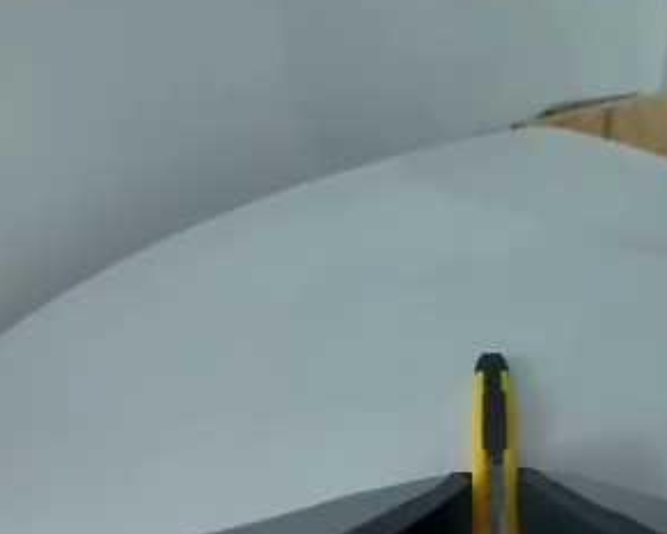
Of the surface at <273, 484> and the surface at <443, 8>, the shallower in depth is the surface at <273, 484>.
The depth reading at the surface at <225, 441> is 0.15 m.
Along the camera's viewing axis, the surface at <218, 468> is 0.14 m out.
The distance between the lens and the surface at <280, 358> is 0.19 m.
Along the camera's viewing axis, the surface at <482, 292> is 0.18 m out.
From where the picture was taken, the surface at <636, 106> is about 0.73 m away.
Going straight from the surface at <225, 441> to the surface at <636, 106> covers 1.24 m.
